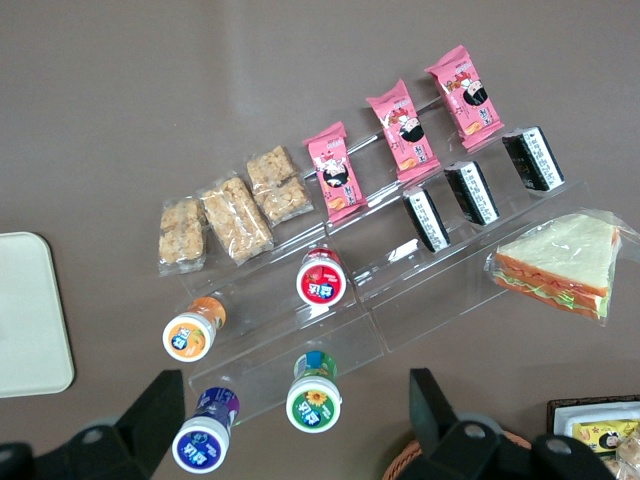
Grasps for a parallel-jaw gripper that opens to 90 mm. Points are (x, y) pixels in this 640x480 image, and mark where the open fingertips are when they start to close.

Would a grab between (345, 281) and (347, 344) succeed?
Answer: No

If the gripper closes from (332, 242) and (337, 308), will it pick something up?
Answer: Yes

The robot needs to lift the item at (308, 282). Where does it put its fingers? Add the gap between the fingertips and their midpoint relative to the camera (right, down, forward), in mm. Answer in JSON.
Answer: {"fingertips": [[289, 275], [352, 278]], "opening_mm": 75, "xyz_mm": [-4, 43, 457]}

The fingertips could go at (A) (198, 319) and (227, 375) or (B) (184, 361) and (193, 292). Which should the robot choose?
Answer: B

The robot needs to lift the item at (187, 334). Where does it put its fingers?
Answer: [[171, 309], [220, 348]]

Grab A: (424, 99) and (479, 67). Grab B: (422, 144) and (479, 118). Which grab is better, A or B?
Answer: A

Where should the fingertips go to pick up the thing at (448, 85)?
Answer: [[429, 111], [492, 94]]

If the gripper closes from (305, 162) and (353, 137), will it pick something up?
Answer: Yes

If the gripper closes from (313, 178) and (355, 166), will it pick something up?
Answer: Yes

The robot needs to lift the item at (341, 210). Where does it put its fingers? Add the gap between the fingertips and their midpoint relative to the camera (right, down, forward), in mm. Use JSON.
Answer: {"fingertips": [[313, 184], [358, 168]], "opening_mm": 67, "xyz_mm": [16, -90, 541]}

